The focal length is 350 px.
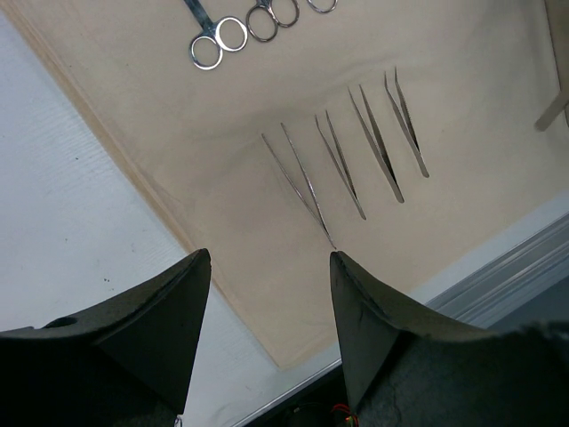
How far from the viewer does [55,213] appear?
1.008ft

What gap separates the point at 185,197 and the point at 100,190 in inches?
2.89

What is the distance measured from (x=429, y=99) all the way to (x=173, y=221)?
0.918 ft

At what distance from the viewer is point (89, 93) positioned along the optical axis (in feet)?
0.934

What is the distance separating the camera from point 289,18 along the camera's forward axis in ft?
0.994

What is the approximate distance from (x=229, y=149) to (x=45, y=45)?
16.2 cm

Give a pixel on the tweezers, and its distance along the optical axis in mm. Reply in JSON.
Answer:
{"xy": [342, 169], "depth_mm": 351}

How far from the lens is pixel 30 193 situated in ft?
0.980

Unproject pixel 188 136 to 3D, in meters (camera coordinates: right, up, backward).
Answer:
(-0.084, 0.072, -0.311)

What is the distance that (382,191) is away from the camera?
36.8cm

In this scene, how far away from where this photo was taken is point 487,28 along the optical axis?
34.2 centimetres

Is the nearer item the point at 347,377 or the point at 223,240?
the point at 347,377

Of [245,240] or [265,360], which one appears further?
[265,360]

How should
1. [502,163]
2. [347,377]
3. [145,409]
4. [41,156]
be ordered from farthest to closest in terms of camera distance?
[502,163] > [41,156] > [347,377] > [145,409]

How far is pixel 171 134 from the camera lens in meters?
0.307

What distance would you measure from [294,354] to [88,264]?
9.38 inches

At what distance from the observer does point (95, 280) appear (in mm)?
330

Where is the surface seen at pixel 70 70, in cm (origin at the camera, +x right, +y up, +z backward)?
(-17.0, 11.8, -27.7)
